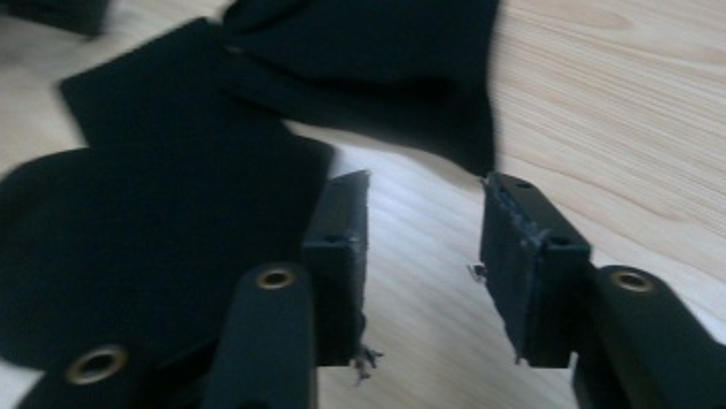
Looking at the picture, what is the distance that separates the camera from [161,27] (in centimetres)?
22.2

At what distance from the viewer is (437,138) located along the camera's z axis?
0.172m

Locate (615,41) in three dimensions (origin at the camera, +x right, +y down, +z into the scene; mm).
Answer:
(119, -77, 199)

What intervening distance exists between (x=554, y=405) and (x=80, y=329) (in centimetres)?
15.0

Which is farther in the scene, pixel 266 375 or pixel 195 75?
pixel 195 75

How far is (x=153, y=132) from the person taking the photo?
0.184 metres

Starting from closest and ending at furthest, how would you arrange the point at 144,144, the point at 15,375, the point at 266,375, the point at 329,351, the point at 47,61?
the point at 266,375 → the point at 329,351 → the point at 15,375 → the point at 144,144 → the point at 47,61

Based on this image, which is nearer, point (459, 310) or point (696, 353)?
point (696, 353)

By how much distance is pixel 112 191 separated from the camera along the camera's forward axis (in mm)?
170

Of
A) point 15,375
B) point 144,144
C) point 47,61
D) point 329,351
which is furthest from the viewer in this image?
point 47,61

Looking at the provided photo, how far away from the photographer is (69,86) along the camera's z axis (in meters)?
0.200

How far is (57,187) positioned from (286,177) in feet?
0.286

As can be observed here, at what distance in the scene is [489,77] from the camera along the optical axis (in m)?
0.192

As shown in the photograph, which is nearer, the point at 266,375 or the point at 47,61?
the point at 266,375

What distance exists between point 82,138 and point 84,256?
5.7 centimetres

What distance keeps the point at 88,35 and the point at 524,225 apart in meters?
0.231

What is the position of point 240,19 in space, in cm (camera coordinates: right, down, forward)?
(-5.8, -8.7, 20.6)

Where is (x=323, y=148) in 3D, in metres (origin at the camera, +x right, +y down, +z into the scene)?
(-0.015, -0.022, 0.175)

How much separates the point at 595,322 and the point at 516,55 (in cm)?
16.1

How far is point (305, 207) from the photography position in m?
0.164

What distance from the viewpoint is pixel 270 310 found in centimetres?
6.5

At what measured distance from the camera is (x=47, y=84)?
0.681ft

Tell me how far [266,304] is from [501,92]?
0.515ft
